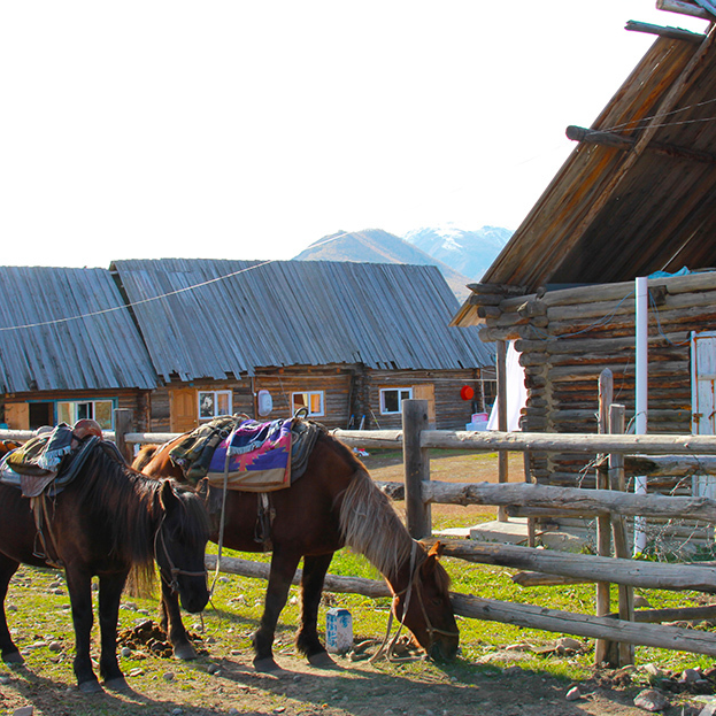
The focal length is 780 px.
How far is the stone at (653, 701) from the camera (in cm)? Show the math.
Opposite edges: (636, 695), (668, 706)
Physical span ≈ 17.9 cm
Span in pixels = √((668 - 636)² + (706 - 695)²) = 34 px
Distance = focal length · physical span / span in pixels = 780 · 17.9 / 34 = 410.6 cm
